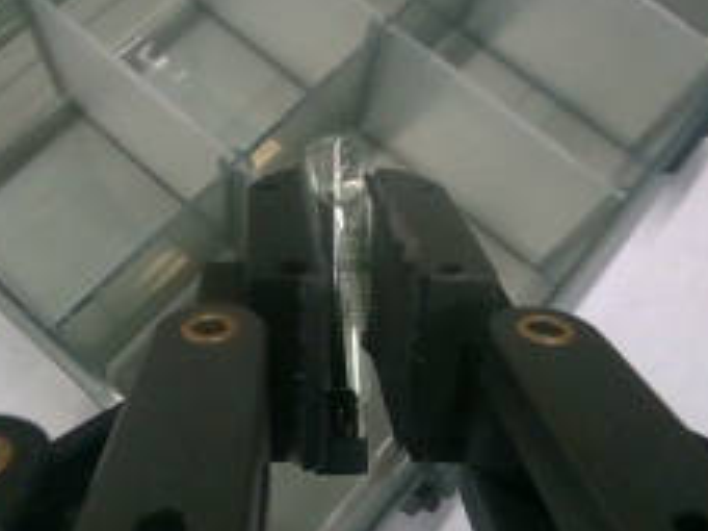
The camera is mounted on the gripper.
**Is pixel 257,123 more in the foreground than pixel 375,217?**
No.

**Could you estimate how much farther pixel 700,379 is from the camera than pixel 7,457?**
5 inches.

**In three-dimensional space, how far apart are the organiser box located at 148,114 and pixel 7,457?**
4 inches.

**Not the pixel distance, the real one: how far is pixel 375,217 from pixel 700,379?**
5 inches.

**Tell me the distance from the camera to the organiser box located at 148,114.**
6 inches.

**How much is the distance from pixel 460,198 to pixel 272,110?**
2 inches.

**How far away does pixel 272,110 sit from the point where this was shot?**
7 inches.

